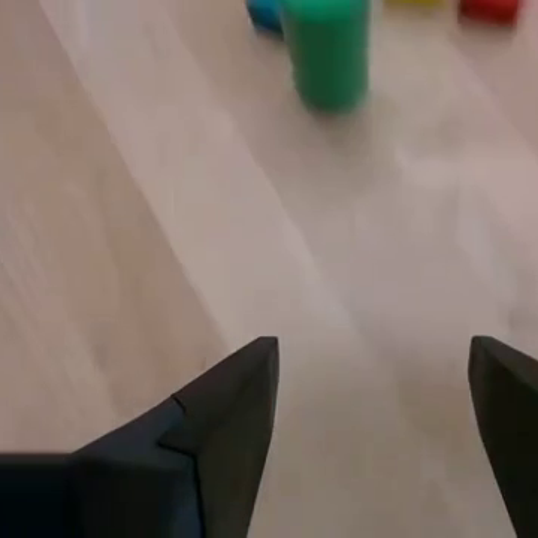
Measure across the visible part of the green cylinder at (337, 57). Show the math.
Actual size ≈ 2.6 cm
Edges: (290, 57), (366, 57)
Apparent size = 366 - 290 = 76 px
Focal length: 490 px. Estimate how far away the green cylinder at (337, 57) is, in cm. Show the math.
Distance = focal length * actual size / apparent size = 490 * 2.6 / 76 = 16.8 cm
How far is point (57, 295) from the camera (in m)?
0.19
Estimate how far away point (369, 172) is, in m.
0.19
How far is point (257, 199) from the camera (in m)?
0.19
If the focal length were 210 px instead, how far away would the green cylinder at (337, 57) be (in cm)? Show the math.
Distance = focal length * actual size / apparent size = 210 * 2.6 / 76 = 7.2 cm
